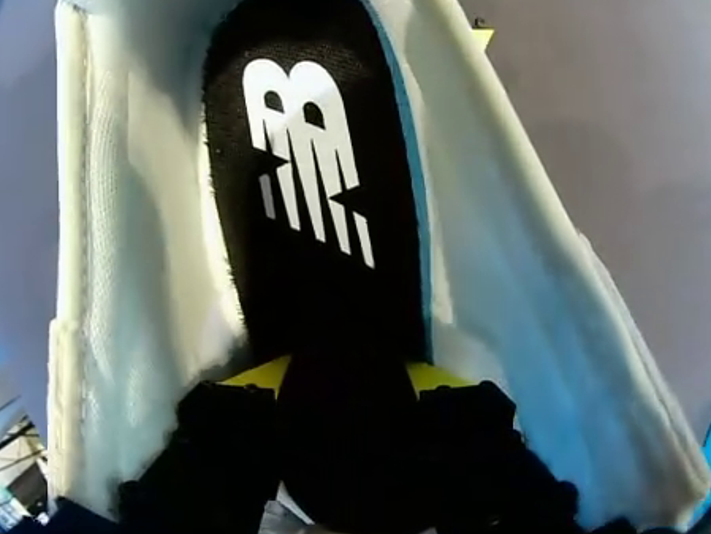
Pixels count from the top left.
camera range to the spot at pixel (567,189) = 12.0 cm
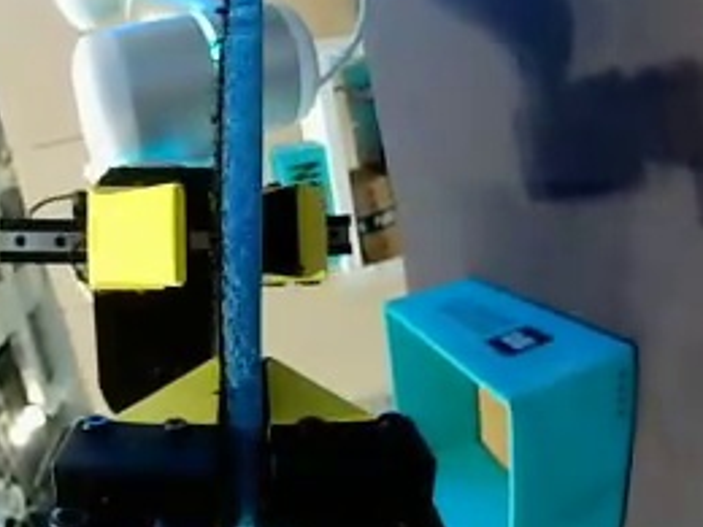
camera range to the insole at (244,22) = 9.4 cm
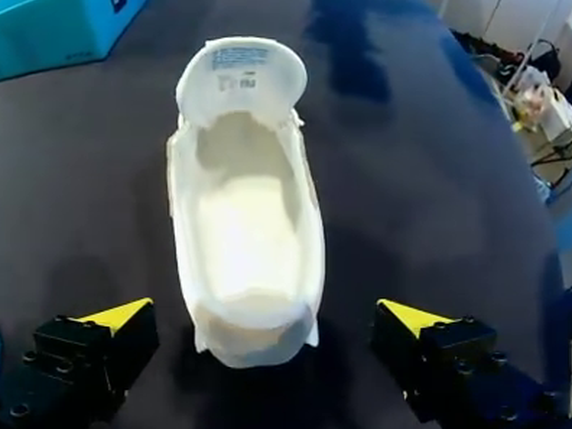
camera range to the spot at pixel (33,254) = 22.9 cm
